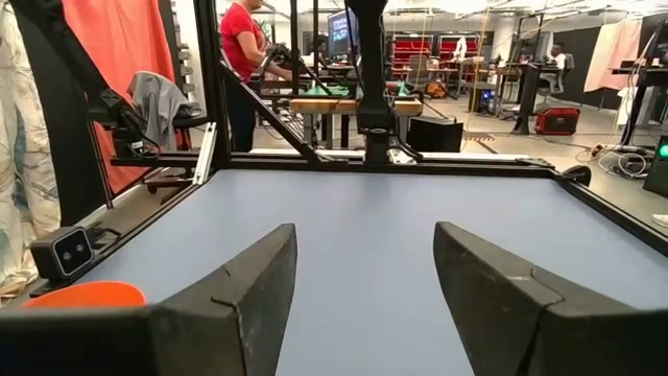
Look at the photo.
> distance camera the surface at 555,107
162.4 inches.
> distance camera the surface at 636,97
122.6 inches.
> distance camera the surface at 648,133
130.4 inches.
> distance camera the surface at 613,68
135.4 inches.
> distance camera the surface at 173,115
90.6 inches.
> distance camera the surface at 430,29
164.6 inches.
